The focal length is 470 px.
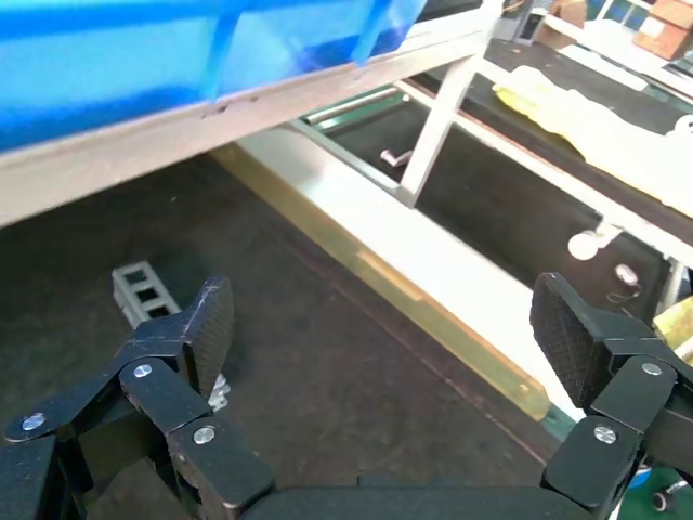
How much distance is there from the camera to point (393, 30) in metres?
0.330

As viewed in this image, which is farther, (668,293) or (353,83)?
(668,293)

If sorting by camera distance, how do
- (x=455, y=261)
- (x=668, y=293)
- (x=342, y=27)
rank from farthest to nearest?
(x=668, y=293), (x=455, y=261), (x=342, y=27)

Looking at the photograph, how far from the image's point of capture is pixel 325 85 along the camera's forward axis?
1.084 feet

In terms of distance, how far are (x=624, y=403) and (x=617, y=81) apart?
1536 mm

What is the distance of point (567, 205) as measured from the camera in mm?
1489

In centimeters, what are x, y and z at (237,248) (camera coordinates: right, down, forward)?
(-10.4, -1.1, 45.4)

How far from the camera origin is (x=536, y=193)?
1481 millimetres

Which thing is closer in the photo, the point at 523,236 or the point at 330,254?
the point at 330,254

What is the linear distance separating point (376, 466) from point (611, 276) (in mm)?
1217

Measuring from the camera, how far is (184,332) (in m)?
0.122

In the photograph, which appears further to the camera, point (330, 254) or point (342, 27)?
point (330, 254)

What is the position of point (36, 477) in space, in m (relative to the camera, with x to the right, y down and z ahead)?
(-0.052, 0.036, 0.079)

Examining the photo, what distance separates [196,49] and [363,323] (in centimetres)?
27.0

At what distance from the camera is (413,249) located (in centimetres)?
53.7

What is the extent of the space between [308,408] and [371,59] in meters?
0.271

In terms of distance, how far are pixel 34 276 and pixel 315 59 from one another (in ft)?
0.955

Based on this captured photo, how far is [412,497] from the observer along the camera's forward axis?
0.229 ft

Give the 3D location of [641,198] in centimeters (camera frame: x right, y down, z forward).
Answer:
(53.2, -11.0, 83.7)

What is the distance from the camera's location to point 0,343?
0.345 metres

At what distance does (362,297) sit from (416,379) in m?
0.090

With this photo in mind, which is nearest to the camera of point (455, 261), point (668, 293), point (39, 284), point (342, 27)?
point (342, 27)

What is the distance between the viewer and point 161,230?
45.0cm
